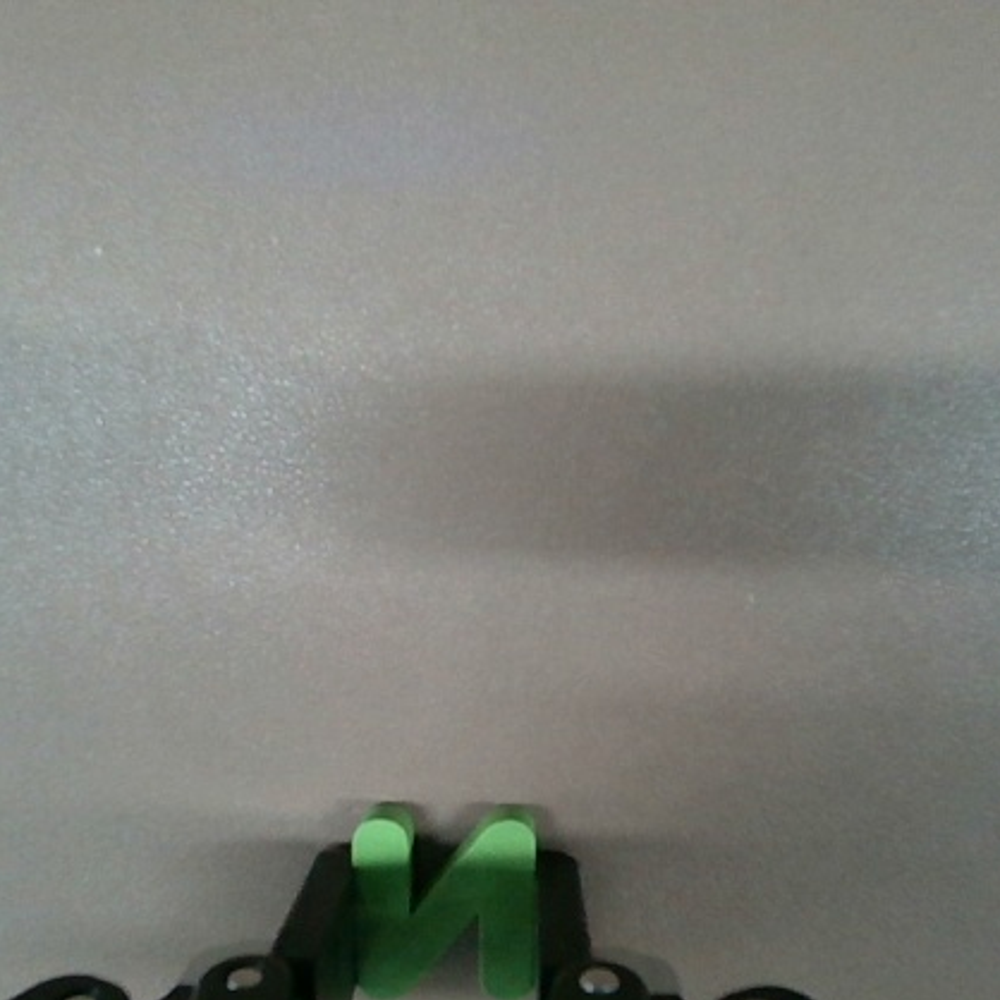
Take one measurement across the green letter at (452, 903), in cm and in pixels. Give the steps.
Real size: about 2.8 cm
Edge pixels: (360, 903), (534, 903)
Size in the image = 534 - 360 = 174 px
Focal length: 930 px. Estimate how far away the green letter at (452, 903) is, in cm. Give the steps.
Distance = focal length * real size / size in the image = 930 * 2.8 / 174 = 15.0 cm
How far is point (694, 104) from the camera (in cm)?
13.7
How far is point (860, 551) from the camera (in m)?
0.146
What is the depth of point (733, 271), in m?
0.141
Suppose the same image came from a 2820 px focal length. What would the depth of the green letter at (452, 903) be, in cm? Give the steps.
Distance = focal length * real size / size in the image = 2820 * 2.8 / 174 = 45.4 cm
